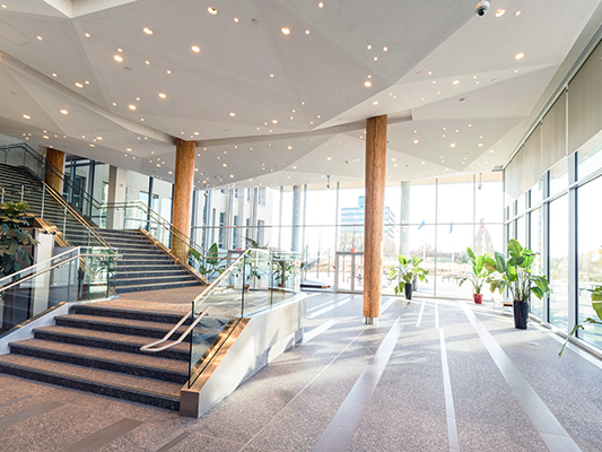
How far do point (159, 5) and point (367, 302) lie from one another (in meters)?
6.95

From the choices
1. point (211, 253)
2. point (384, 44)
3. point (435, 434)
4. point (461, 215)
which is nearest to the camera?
point (435, 434)

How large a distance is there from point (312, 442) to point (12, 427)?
2.63 meters

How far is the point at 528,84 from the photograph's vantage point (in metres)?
7.07

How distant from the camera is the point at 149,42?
5868 mm

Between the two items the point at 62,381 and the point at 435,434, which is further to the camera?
the point at 62,381

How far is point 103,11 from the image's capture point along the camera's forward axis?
5177mm

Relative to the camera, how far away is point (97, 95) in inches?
321

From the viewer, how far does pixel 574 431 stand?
3476 millimetres

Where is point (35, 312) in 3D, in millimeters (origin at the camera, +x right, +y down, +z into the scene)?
(-4107, 1337, 5452)

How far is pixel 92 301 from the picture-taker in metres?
6.09

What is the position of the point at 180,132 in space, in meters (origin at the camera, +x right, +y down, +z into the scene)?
(-3.66, -2.81, 10.77)

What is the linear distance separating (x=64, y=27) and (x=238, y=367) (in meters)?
5.81

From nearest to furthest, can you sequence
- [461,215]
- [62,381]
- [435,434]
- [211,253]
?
1. [435,434]
2. [62,381]
3. [211,253]
4. [461,215]

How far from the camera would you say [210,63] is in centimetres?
649

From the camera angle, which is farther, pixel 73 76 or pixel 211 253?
pixel 211 253

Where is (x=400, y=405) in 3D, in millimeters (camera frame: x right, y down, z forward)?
(1069, 1933, 3913)

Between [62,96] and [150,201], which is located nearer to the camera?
[62,96]

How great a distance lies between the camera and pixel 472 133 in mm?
9858

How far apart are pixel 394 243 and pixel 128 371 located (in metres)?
13.6

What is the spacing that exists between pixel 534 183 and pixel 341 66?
23.9ft

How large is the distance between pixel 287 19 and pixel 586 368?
688cm

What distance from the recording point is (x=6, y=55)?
714 cm
